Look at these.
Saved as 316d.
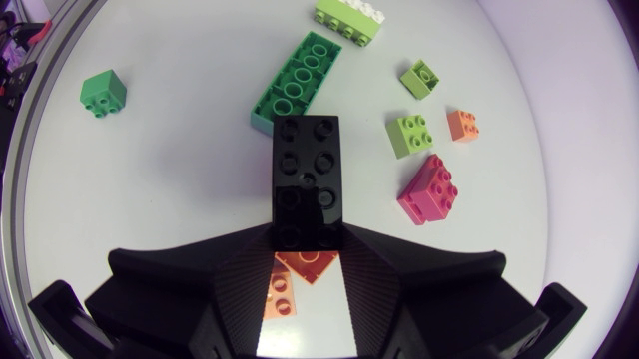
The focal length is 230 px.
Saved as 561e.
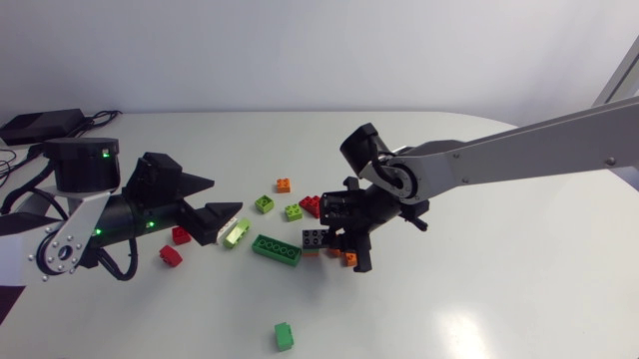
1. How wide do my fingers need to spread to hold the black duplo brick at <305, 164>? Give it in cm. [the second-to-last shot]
roughly 3.2cm
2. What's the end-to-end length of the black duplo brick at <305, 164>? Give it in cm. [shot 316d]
6.5cm, roughly.
